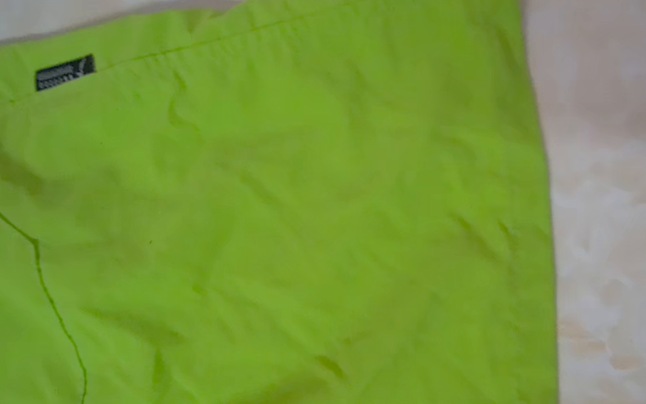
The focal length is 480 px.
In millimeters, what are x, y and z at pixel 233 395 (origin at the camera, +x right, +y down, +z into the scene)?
(-41, 90, 238)

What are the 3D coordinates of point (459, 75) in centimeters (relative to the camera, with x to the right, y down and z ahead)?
(6.4, -5.3, 21.7)

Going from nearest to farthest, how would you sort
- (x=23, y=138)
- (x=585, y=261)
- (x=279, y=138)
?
1. (x=585, y=261)
2. (x=279, y=138)
3. (x=23, y=138)

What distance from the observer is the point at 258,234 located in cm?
24.0

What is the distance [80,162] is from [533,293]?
0.232m

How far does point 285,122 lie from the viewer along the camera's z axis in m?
0.240

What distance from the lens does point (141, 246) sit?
25.7 cm

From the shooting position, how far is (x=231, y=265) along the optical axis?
0.796 feet

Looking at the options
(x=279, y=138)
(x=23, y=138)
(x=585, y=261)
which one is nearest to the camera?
(x=585, y=261)

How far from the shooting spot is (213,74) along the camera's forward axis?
0.821ft

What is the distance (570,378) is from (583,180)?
0.084 metres

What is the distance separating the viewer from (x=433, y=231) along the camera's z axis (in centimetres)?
21.3

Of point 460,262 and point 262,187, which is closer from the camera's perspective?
point 460,262

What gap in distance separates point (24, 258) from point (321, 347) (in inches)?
6.30

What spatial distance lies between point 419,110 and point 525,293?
3.61 inches

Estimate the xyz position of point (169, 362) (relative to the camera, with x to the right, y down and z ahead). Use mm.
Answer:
(-73, 76, 248)

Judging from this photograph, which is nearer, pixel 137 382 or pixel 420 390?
pixel 420 390

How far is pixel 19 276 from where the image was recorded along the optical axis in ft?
0.898

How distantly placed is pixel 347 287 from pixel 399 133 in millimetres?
71

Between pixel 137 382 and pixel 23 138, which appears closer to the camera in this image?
pixel 137 382

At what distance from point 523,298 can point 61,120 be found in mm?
244

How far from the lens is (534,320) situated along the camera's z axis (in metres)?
0.197

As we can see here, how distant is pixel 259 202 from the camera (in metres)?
0.242
